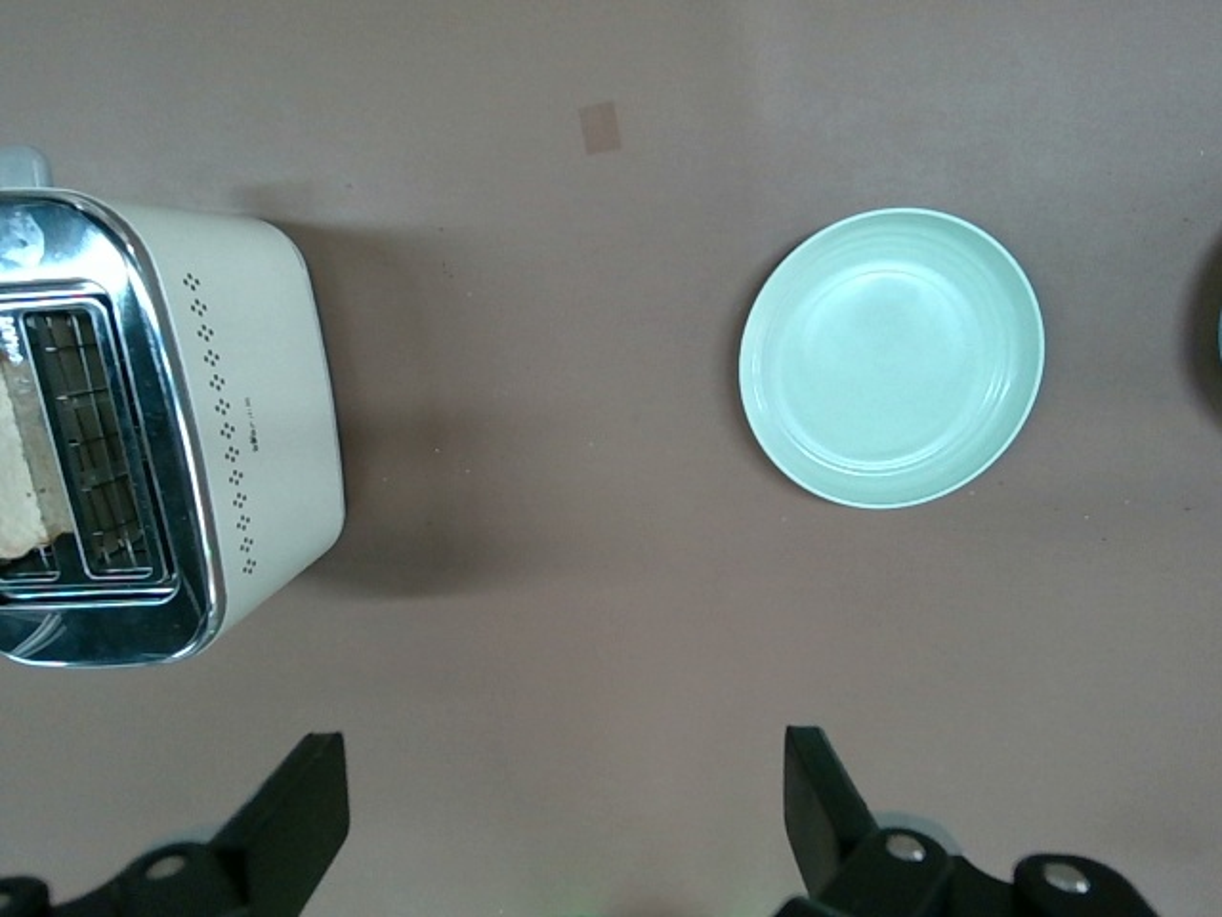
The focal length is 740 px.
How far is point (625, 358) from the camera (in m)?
0.523
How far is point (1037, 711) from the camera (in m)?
0.570
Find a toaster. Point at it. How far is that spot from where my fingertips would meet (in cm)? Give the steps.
Where the fingertips would meet: pixel (570, 746), depth ≈ 16.4 cm
Toaster: pixel (172, 478), depth ≈ 37.6 cm
Forward = object depth - fingertip depth = 37.6 - 16.4 = 21.2 cm
Right of the fingertips ≈ -21.7 cm
Down from the fingertips ≈ -5.6 cm
Total distance = √(forward² + right² + down²) = √(21.2² + (-21.7)² + (-5.6)²) = 30.8 cm
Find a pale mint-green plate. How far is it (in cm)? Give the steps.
Position in the image: (892, 358)
Edges: (781, 469), (1001, 248)
Span in pixels = √((1001 - 781)² + (469 - 248)²) = 312 px
Actual span ≈ 19.9 cm
Depth = focal length × actual span / span in pixels = 740 × 19.9 / 312 = 47.2 cm
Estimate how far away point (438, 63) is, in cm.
48.4
